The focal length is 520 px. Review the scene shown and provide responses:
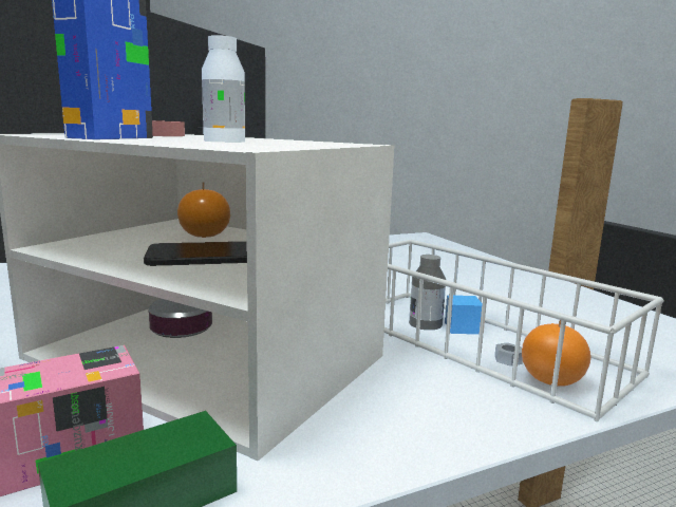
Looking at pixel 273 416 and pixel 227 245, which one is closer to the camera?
pixel 273 416

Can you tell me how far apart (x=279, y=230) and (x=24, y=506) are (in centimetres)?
29.3

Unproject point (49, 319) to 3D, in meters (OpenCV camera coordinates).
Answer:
(-0.368, 0.084, 0.664)

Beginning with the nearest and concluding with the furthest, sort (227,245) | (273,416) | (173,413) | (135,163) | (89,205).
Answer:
(273,416)
(173,413)
(227,245)
(89,205)
(135,163)

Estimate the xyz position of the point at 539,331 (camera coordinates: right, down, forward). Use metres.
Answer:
(0.238, 0.092, 0.617)

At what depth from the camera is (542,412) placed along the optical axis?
56.3cm

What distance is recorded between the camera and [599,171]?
144.0cm

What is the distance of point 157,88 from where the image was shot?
35.08 inches

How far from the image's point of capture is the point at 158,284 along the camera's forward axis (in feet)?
1.64

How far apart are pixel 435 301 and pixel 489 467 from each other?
1.054ft

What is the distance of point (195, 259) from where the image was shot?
56.9 cm

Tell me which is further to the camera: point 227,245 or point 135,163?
point 135,163

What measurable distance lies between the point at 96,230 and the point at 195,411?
31.8cm

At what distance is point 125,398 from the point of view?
0.45 m

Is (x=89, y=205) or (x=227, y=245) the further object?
(x=89, y=205)

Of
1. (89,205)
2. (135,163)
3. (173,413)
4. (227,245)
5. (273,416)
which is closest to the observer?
(273,416)

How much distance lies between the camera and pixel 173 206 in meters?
0.82

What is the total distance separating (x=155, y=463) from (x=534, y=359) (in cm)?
42.4

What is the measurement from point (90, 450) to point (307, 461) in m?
0.18

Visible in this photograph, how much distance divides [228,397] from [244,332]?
7.00 inches

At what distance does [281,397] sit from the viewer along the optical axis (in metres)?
0.49

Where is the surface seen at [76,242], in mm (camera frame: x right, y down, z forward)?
(-328, -14, 654)

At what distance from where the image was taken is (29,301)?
2.094ft
